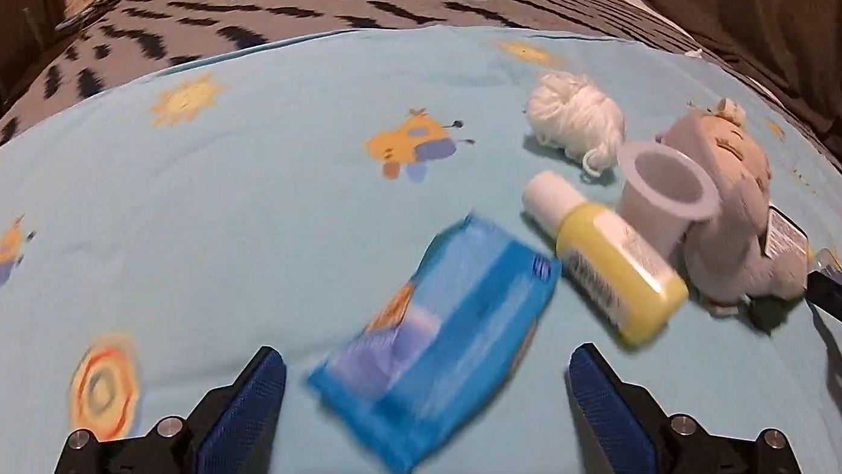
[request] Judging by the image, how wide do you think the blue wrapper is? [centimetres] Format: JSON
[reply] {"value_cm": 3.7}
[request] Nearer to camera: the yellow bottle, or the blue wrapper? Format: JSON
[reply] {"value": "blue wrapper"}
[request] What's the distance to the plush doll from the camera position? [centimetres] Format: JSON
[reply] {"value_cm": 11.0}
